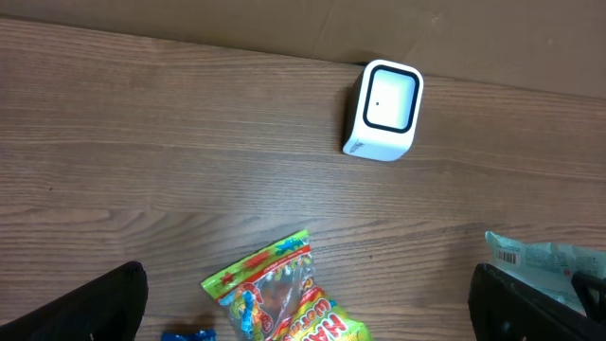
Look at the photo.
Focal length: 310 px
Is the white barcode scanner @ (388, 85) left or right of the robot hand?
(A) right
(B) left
(A) right
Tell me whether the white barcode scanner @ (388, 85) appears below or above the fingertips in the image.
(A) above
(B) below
(A) above
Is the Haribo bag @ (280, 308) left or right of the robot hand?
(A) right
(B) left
(B) left
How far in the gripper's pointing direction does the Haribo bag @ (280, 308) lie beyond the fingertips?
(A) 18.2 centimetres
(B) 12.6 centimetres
(A) 18.2 centimetres
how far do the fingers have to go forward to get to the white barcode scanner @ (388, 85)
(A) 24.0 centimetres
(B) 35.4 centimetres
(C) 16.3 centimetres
(B) 35.4 centimetres
